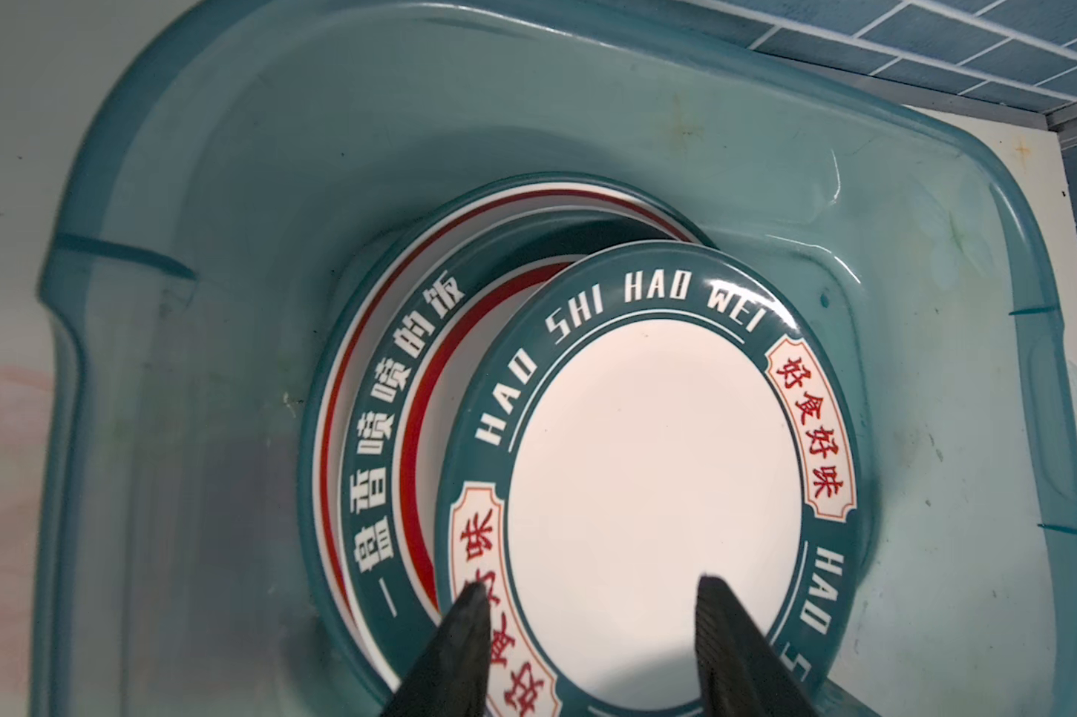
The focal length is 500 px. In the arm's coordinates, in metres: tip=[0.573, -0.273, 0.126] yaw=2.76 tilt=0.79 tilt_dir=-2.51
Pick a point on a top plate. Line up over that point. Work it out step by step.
Top plate: at (653, 504)
Where the gripper would land: (487, 513)
Error right in the picture ≈ 0.066 m
Error up in the picture ≈ -0.004 m
Picture right, in the arm's axes = (cos(yaw), sin(yaw)) = (cos(2.76), sin(2.76)) = (-0.928, 0.372)
Picture up, in the arm's axes = (-sin(yaw), cos(yaw)) = (-0.372, -0.928)
Move = error right × picture right + error up × picture up = 0.066 × (-0.928, 0.372) + (-0.004) × (-0.372, -0.928) = (-0.060, 0.028) m
Goal = tip + move = (0.573, -0.273) + (-0.060, 0.028) = (0.513, -0.245) m
Length of the move = √((-0.060)² + 0.028²) = 0.066 m
Lined up before moving (within 0.02 m)? 0.066 ≥ 0.02, so no
